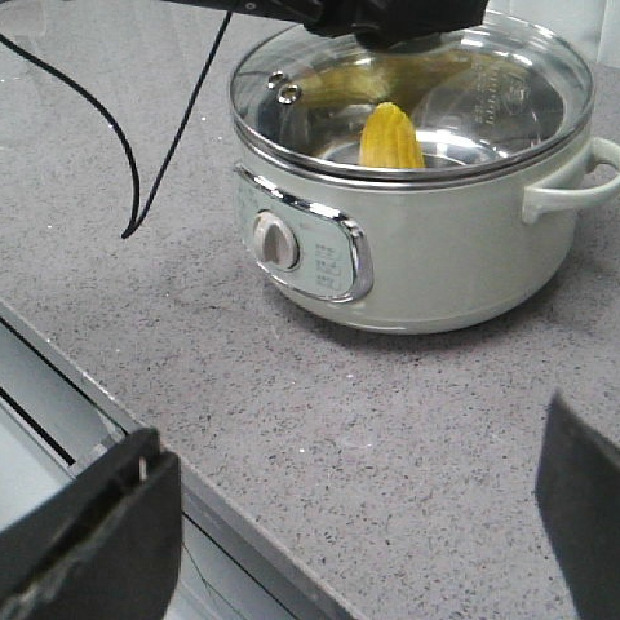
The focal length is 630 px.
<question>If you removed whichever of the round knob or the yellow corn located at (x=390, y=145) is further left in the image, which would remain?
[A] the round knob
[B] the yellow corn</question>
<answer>[B]</answer>
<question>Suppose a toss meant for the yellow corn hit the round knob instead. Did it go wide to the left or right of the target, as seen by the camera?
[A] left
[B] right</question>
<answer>[A]</answer>
